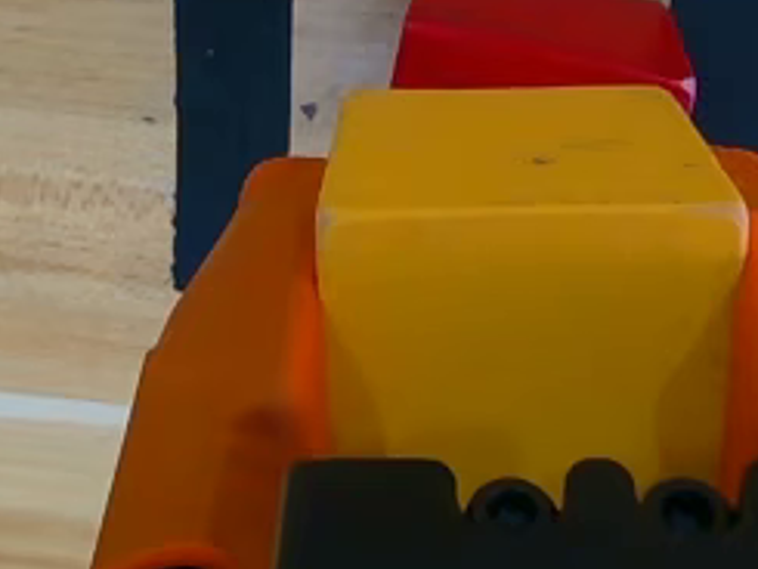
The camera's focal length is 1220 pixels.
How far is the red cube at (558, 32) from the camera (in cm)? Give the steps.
Real size ~ 4.2 cm
Endpoints: (407, 19), (682, 43)
Size in pixels = sqrt((682 - 407)**2 + (43 - 19)**2) = 276 px
Depth = focal length * real size / size in pixels = 1220 * 4.2 / 276 = 18.6 cm
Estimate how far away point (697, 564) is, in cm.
7.5
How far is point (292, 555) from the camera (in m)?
0.076
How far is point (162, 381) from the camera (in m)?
0.105
